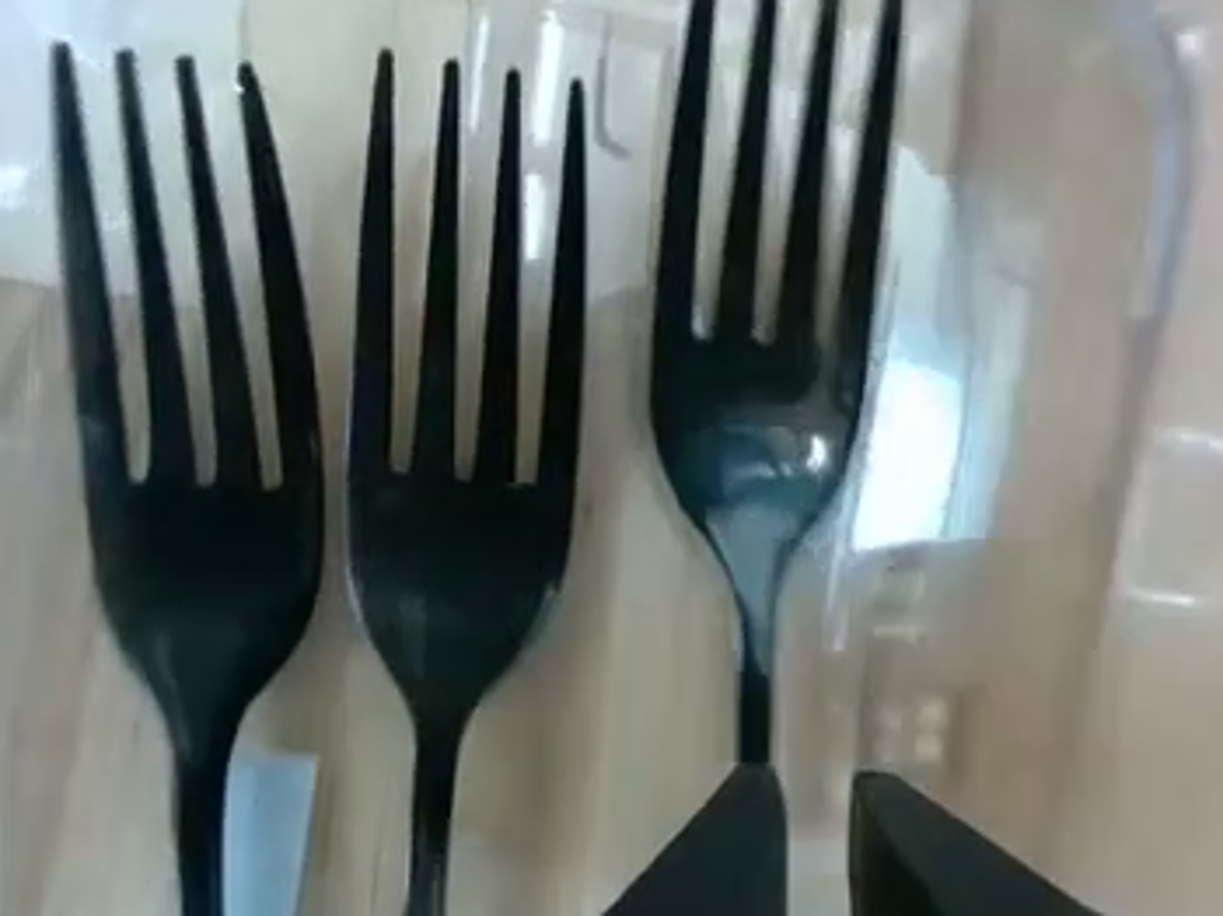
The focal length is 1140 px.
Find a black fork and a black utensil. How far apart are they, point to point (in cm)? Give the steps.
Black fork: pixel (756, 396), depth ≈ 12.2 cm
Black utensil: pixel (204, 543), depth ≈ 11.4 cm
Difference in the image plane ≈ 5.8 cm
Depth difference = 12.2 − 11.4 = 0.8 cm
Straight-line distance = √(difference in the image plane² + depth difference²) = √(5.8² + 0.8²) = 5.9 cm
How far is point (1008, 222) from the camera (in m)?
0.126
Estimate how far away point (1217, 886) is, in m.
0.144
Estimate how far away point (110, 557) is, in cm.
11.3
